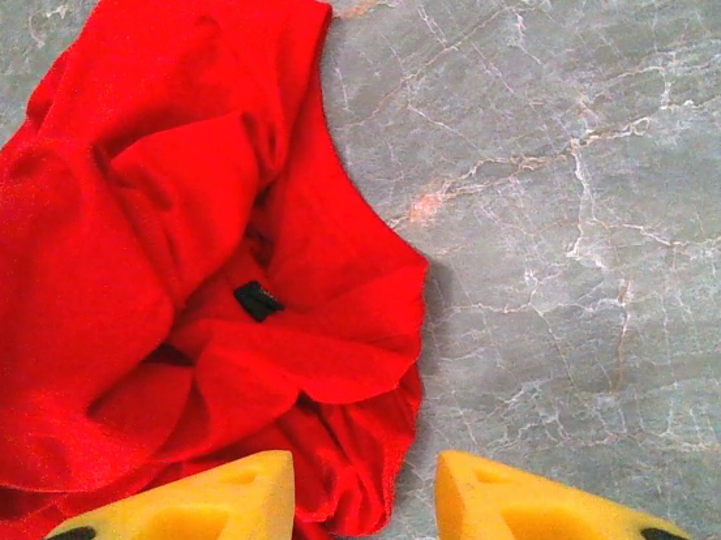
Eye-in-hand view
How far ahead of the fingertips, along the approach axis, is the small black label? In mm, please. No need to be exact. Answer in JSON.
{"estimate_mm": 117}
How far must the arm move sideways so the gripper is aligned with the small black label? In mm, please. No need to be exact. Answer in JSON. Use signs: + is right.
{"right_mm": -45}
